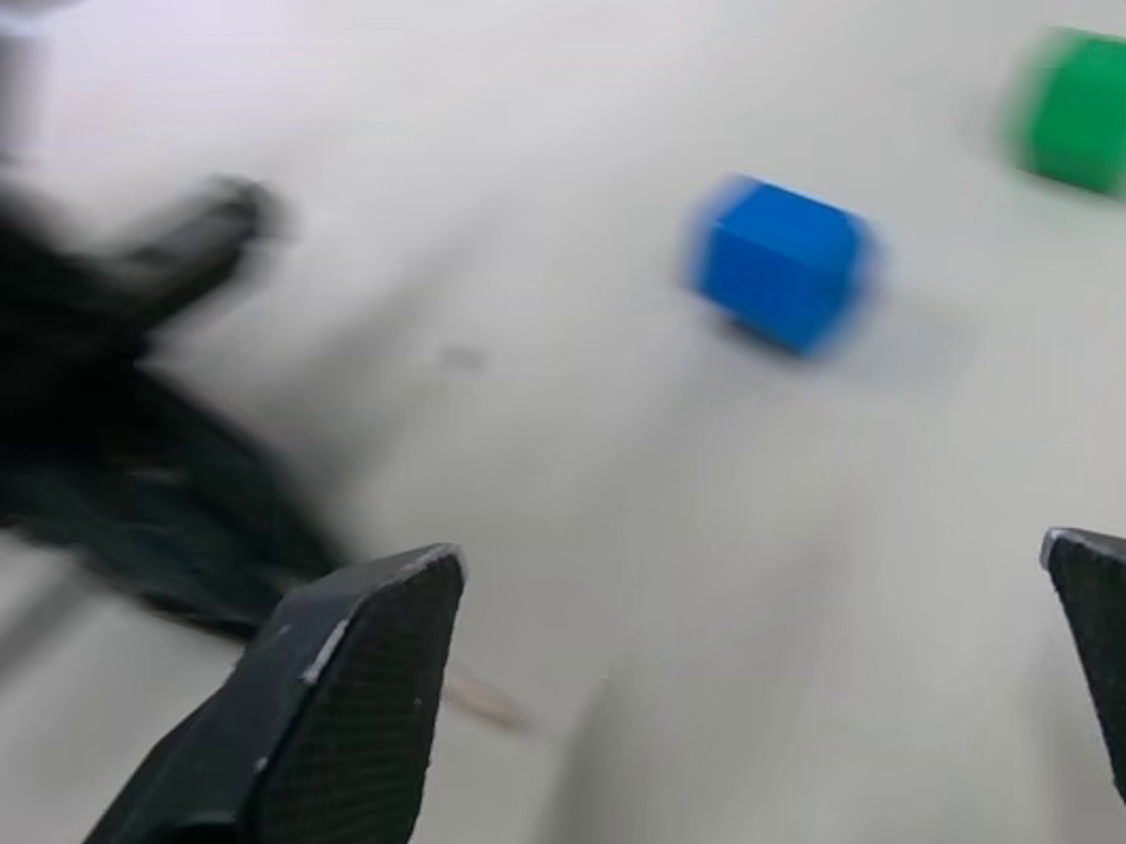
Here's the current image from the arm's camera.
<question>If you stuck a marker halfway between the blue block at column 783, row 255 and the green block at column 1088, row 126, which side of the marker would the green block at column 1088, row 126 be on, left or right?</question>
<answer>right</answer>
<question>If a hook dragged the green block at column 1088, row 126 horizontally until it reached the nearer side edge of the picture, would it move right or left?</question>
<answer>right</answer>
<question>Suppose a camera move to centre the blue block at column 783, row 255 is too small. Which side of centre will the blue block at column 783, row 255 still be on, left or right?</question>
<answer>right</answer>
